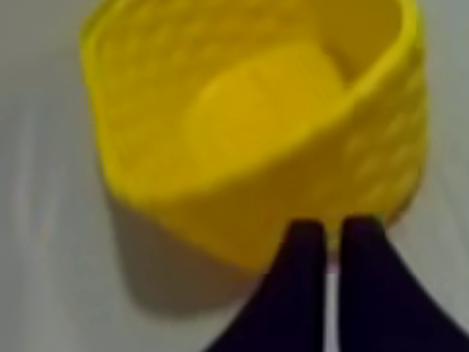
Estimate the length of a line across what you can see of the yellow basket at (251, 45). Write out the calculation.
True size ≈ 18.8 cm
Edge pixels: (100, 155), (420, 27)
Apparent size = √((420 - 100)² + (155 - 27)²) = 345 px
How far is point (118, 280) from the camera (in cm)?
48.7
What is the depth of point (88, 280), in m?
0.50
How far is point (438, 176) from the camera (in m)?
0.46
